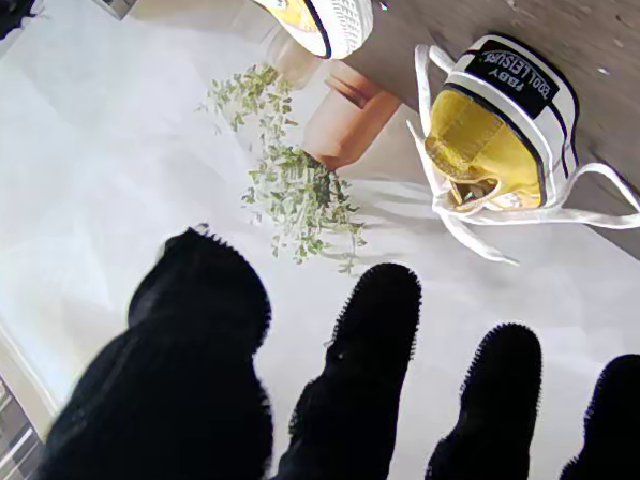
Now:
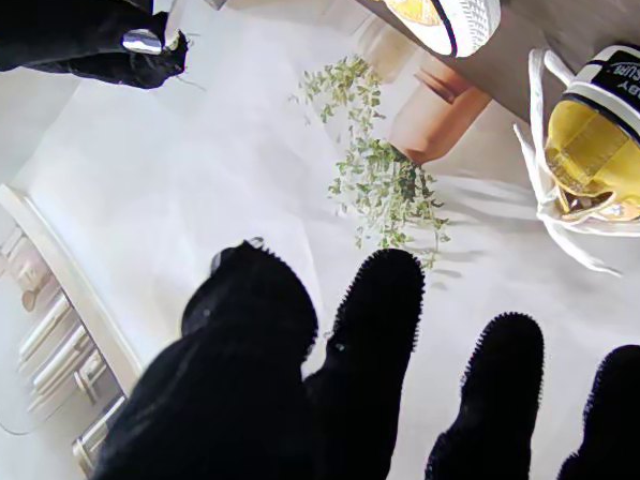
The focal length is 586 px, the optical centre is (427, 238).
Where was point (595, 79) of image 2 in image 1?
[468, 68]
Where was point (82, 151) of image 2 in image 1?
out of view
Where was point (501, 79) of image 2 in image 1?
[405, 80]
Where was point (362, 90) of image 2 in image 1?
[273, 98]
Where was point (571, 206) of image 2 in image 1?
[465, 197]
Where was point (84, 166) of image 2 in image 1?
out of view
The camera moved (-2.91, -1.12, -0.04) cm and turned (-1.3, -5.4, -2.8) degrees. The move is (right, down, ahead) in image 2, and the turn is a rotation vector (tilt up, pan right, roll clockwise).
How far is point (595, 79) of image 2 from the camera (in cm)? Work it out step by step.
Same point in image 1: (468, 68)
Lens distortion: small
With the camera's turn undone = (468, 68) rotated by (1.3, 5.4, 2.8) degrees = (533, 55)
Shift in x = 533 - 595 = -62 px
Pixels from centre = 533 - 427 = 106 px
Depth = (focal length * move right - pixels from centre * move ahead) / shift = (586 * (-2.91) - 106 * (-0.04)) / (-62) = (-1705.26 - (-4.24)) / (-62) = -1701.02 / (-62) = 27.4 cm
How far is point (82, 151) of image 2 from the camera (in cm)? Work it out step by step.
Same point in image 1: out of view, so can't triangulate
Depth ≈ 80.2 cm
